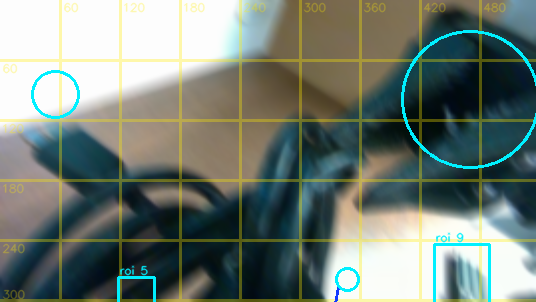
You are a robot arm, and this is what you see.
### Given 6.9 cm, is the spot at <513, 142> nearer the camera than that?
No.

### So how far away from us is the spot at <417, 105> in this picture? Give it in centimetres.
Approx. 13.2 cm.

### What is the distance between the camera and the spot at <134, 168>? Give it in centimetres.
Approx. 44.6 cm.

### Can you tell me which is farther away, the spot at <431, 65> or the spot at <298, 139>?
The spot at <431, 65>.

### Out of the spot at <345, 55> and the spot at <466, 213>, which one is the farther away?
The spot at <345, 55>.

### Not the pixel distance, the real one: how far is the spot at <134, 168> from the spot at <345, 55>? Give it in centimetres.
Approx. 71.3 cm.

